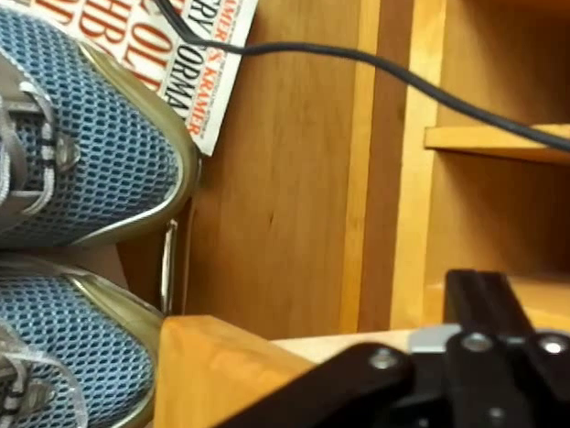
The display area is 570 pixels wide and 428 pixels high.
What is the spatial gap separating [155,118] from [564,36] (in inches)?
7.93

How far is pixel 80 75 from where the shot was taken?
0.920 ft

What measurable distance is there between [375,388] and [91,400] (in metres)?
0.205

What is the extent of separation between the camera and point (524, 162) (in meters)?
0.318

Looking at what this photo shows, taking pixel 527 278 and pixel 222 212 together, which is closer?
pixel 527 278

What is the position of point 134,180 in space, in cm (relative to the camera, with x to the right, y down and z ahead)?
(-6.4, -1.4, 29.6)

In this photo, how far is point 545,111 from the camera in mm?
322

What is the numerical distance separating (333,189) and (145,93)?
0.184 m

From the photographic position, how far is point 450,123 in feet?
0.906

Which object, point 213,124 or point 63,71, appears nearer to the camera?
point 63,71

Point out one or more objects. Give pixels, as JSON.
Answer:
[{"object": "black cord", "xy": [420, 81]}]

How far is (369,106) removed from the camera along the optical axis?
45.5cm

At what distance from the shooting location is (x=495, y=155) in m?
0.284

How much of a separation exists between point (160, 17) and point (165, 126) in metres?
0.079

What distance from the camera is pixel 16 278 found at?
10.99 inches

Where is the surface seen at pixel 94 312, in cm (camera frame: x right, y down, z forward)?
(-7.9, 4.1, 28.9)

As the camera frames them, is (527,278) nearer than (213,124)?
Yes

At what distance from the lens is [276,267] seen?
43.4cm
